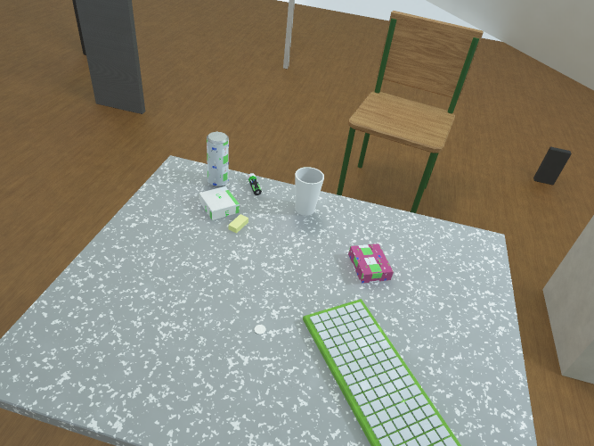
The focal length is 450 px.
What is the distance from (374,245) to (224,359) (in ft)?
1.38

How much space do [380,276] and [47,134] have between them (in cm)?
233.0

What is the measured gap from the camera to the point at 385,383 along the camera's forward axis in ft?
2.52

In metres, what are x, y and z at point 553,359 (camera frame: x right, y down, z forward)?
(0.984, 0.524, 1.730)

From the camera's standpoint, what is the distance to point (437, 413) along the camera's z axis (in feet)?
2.42

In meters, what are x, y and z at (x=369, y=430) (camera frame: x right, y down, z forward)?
(0.113, 0.323, 0.703)

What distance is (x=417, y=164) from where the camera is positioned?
2715mm

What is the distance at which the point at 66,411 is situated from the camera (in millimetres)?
691

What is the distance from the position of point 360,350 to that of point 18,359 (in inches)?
22.84

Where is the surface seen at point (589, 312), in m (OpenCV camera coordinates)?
(1.035, 0.316, 1.594)

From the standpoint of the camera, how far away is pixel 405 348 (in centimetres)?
84.4

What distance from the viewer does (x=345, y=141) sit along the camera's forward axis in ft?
9.31

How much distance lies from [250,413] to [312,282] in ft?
1.01

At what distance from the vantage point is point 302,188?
3.454 ft

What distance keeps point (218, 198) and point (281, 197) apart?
167 millimetres

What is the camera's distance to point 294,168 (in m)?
2.55

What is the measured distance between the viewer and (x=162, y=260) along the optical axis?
948 millimetres

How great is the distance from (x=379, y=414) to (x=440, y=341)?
0.22 m
